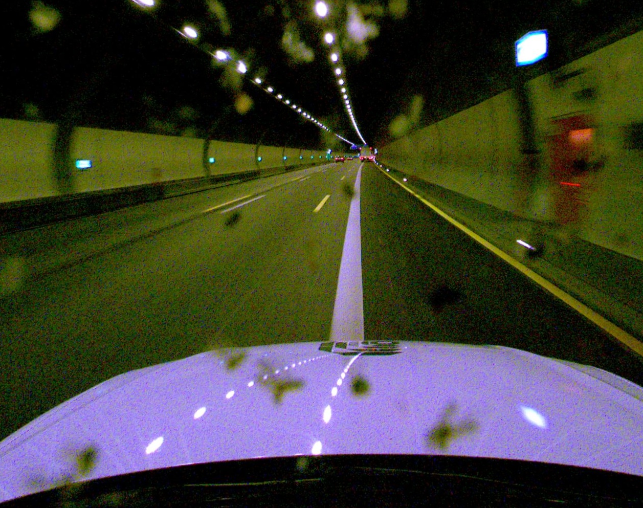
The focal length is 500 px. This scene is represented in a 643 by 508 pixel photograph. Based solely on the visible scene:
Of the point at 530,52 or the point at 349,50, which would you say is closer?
the point at 530,52

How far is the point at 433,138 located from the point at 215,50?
508 inches

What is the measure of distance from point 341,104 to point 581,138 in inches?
2106

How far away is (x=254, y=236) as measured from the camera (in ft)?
32.0

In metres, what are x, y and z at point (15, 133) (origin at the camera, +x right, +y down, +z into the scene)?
(-11.35, -4.49, 18.74)

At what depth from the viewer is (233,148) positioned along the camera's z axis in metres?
49.1

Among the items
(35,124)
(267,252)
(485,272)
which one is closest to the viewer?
(485,272)

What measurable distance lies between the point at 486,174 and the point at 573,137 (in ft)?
20.1

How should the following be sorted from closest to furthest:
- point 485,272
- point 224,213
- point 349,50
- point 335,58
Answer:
point 485,272
point 224,213
point 349,50
point 335,58

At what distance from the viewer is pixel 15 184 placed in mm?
19038

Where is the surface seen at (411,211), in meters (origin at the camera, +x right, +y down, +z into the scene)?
(2.45, -1.15, 13.31)

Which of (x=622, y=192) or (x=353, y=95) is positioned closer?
(x=622, y=192)

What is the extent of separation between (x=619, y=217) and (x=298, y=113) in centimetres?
5894

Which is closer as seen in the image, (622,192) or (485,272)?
(485,272)

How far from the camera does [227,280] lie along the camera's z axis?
251 inches

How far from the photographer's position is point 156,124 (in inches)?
1184

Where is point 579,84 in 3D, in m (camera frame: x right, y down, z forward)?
(4.43, -2.83, 7.86)

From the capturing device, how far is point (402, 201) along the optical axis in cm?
1614

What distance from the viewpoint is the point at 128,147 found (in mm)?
27636

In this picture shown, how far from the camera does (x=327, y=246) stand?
862 centimetres

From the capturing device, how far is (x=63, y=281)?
6.71 m

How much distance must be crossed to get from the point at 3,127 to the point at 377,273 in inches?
679

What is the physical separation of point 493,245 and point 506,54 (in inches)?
188
